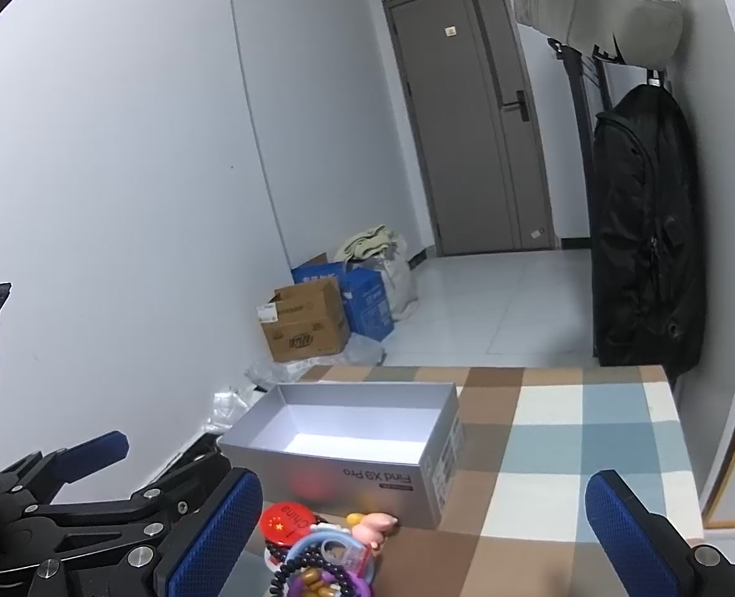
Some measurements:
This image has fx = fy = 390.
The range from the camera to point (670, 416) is 24.3 centimetres.
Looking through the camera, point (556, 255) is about 223.0 centimetres away.
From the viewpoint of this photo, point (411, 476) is 21.4 centimetres away.
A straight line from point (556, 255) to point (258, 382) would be 190.6 centimetres long.
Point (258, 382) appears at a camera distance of 130.0 centimetres.
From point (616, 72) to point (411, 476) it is 131.2 centimetres.
